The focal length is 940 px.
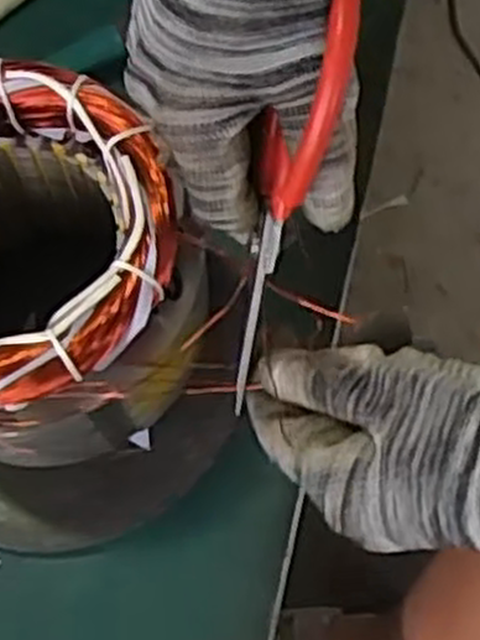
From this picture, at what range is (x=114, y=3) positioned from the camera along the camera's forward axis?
1.834 ft

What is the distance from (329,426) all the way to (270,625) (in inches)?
7.75

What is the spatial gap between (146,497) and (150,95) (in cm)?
24.2

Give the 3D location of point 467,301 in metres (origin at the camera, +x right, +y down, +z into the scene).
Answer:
(0.301, -0.028, 1.271)

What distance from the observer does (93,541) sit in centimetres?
47.5

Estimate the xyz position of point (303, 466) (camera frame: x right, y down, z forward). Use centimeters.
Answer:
(2.1, 4.7, 32.2)

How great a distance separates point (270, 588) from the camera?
0.488m

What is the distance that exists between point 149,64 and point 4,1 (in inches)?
10.95

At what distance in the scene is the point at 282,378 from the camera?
0.334 meters

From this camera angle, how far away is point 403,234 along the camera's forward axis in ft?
4.181

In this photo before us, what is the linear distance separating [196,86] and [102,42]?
10.01 inches

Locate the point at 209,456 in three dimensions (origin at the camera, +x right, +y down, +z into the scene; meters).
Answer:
(-0.016, 0.067, 0.488)

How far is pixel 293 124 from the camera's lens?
1.000 ft

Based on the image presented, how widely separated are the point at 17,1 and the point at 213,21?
30.2cm

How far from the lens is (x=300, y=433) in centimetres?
32.7

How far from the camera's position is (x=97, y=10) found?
1.824 feet

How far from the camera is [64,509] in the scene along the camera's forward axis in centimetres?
47.6
